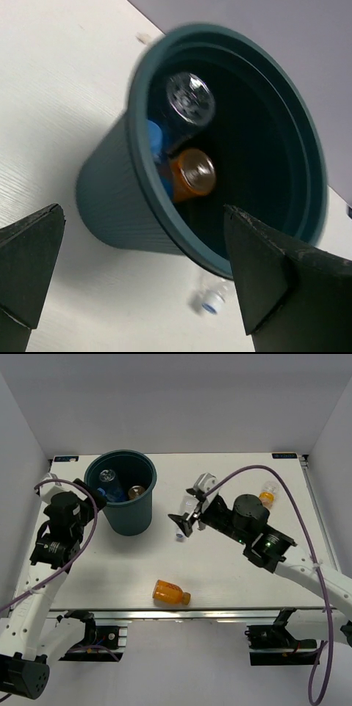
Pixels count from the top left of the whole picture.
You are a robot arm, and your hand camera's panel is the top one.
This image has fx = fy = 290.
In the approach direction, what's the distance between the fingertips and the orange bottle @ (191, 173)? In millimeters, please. roughly 154 mm
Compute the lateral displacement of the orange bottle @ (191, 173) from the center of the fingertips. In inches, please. 2.1 in right
